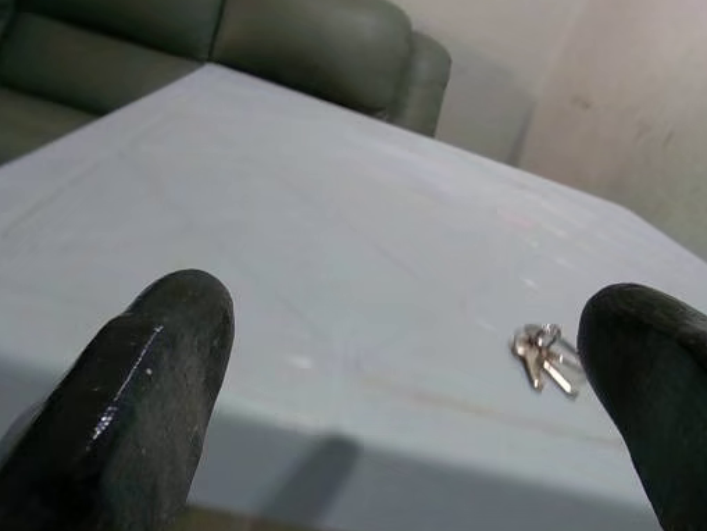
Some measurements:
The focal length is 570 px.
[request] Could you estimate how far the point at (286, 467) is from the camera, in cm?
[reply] Depth: 20.3 centimetres.
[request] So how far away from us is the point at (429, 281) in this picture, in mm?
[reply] I'd say 363 millimetres.
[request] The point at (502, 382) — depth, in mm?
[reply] Around 276 millimetres.
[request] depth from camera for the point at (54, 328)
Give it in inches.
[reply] The point at (54, 328) sits about 7.8 inches away.
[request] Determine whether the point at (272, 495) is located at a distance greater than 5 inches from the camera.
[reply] Yes.
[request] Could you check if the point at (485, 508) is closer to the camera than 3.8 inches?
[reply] No.
